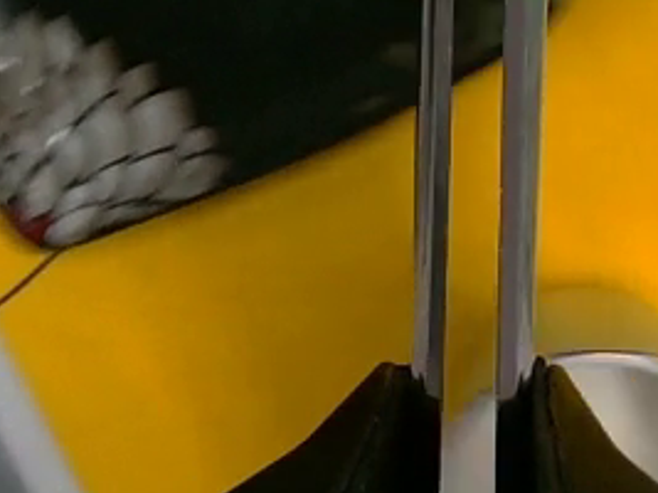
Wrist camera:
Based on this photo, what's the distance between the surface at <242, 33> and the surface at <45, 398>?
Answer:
146 millimetres.
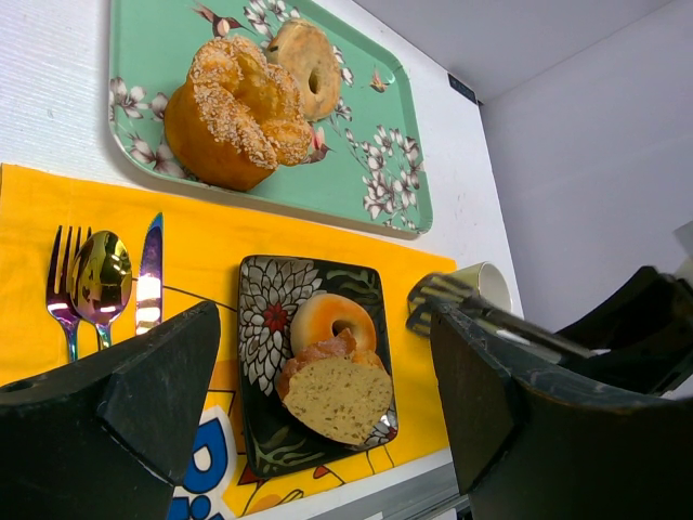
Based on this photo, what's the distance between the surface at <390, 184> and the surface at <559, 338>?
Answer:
309 millimetres.
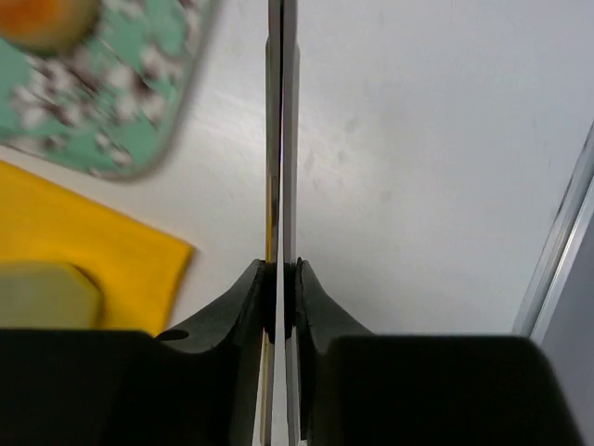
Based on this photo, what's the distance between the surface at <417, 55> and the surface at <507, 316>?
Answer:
208 millimetres.
